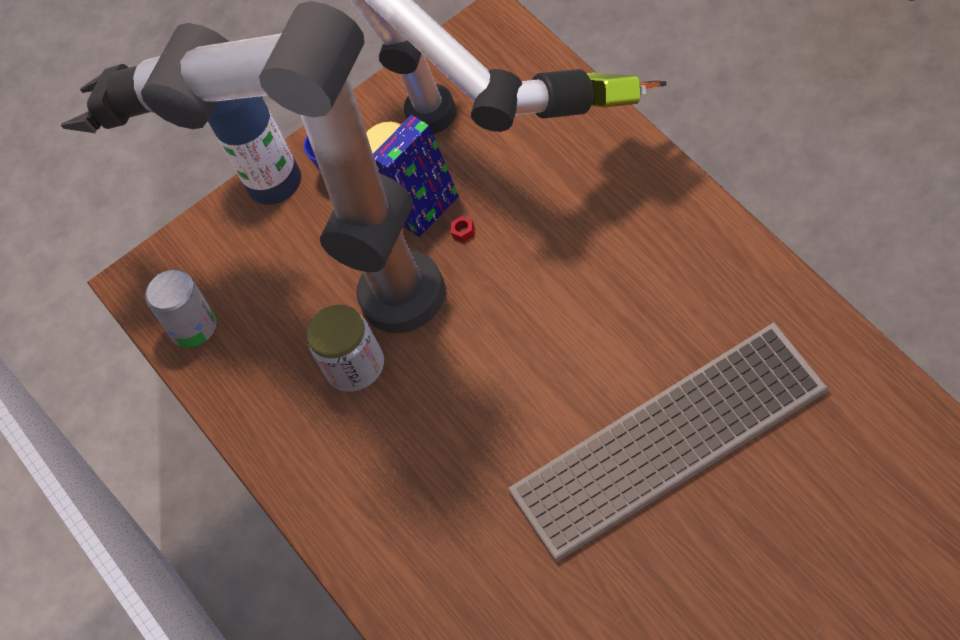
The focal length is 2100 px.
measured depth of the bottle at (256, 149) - 10.3 ft
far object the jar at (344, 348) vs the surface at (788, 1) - The surface at (788, 1)
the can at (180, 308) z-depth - 10.0 ft
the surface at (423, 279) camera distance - 10.0 ft
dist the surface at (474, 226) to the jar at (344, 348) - 1.0 ft
